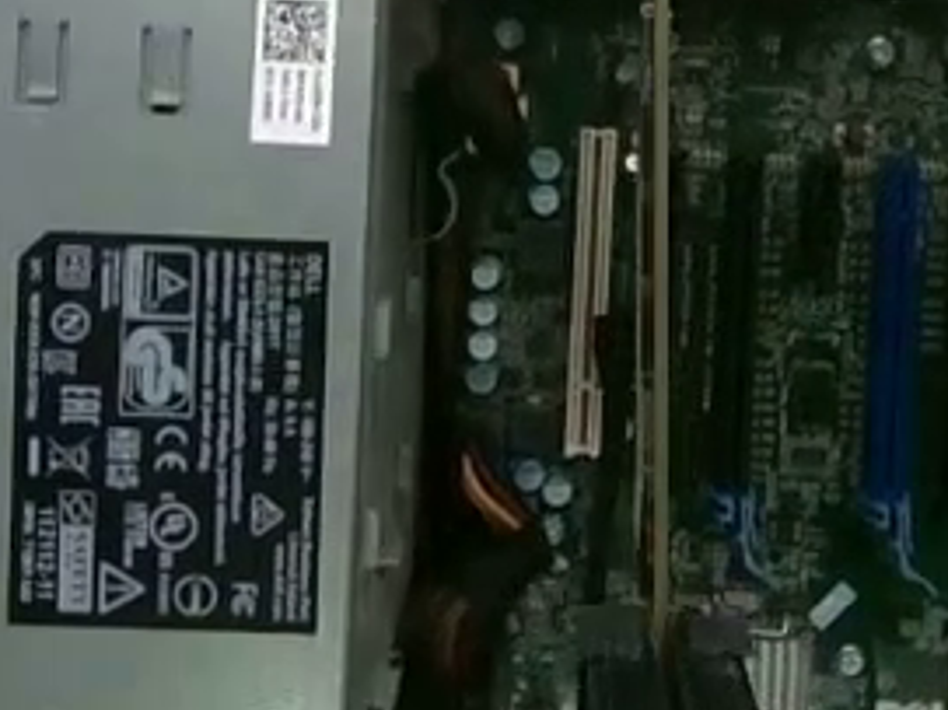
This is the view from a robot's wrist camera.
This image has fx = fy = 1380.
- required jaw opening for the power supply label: 0.050 m
